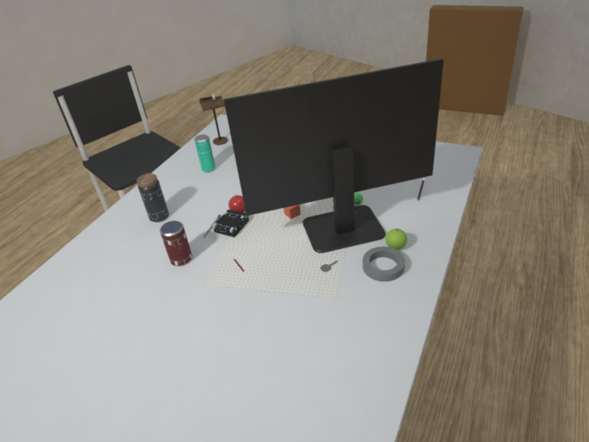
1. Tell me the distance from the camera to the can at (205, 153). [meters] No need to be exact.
1.7 m.
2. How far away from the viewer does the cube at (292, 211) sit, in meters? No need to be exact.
1.5 m.
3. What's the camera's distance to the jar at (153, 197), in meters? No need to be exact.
1.5 m.
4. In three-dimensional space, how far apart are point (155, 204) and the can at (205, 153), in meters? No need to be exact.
0.3 m.
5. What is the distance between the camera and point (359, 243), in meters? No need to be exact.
1.4 m.
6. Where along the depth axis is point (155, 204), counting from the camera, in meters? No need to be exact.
1.5 m.
